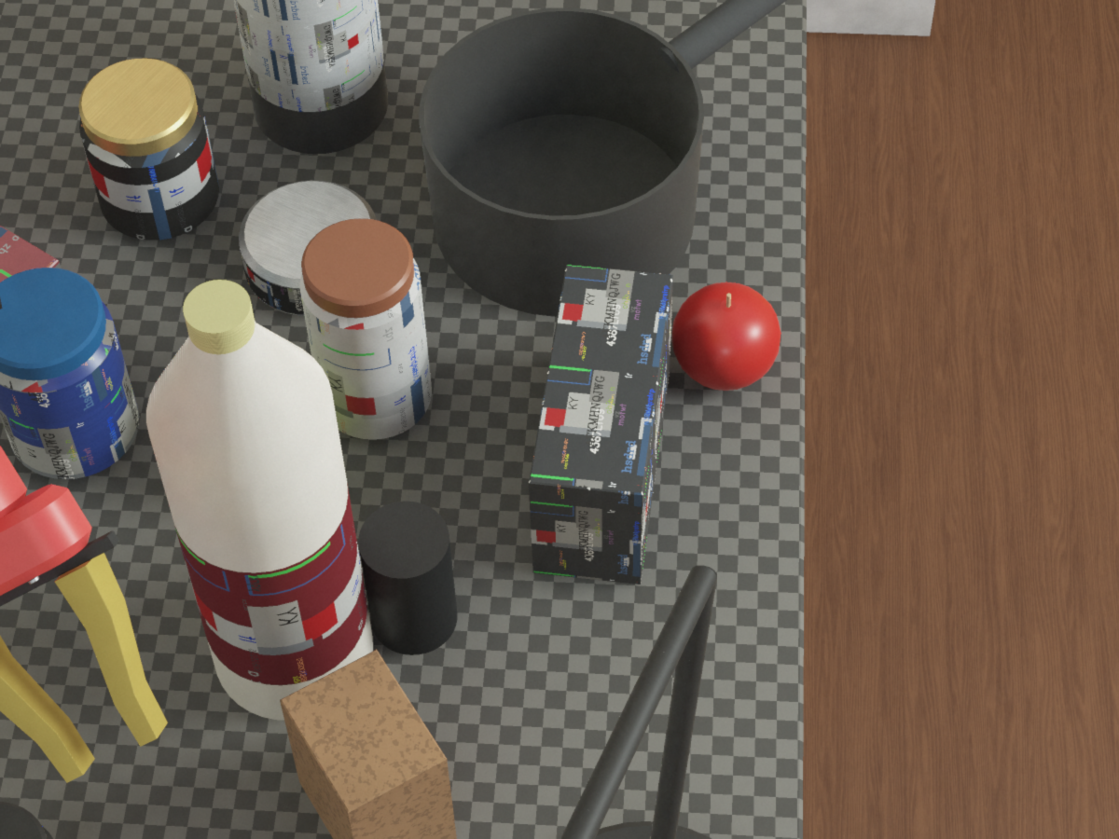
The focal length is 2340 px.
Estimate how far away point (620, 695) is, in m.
1.276
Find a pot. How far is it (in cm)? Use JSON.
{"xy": [568, 146], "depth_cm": 149.9}
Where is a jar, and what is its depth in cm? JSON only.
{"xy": [148, 149], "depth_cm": 139.5}
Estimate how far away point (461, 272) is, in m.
1.437
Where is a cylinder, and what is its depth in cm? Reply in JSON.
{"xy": [408, 577], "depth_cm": 122.6}
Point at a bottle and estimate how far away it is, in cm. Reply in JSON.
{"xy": [258, 502], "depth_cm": 109.4}
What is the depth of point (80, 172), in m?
1.498
